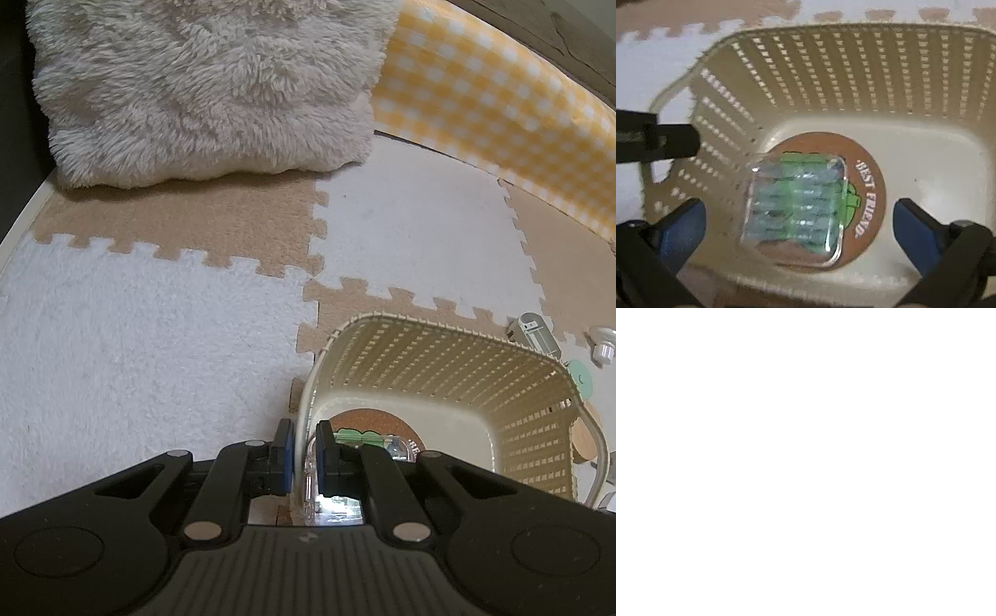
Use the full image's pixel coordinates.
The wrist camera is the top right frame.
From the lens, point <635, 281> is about 6.7 cm away.
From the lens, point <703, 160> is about 23.5 cm away.
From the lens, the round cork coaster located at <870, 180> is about 25.1 cm away.
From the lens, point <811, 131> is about 28.5 cm away.
